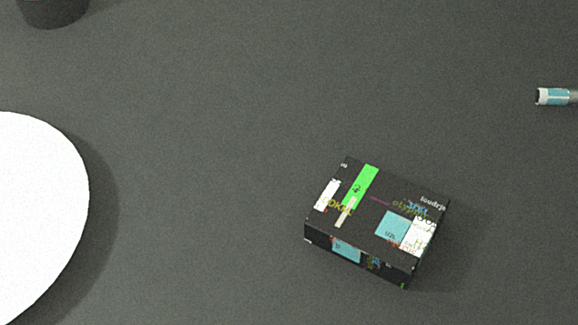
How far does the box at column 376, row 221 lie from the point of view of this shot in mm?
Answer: About 465 mm
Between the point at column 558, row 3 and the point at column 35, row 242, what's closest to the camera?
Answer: The point at column 35, row 242
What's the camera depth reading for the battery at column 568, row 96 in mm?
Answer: About 549 mm
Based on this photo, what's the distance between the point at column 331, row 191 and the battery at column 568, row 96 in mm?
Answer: About 232 mm
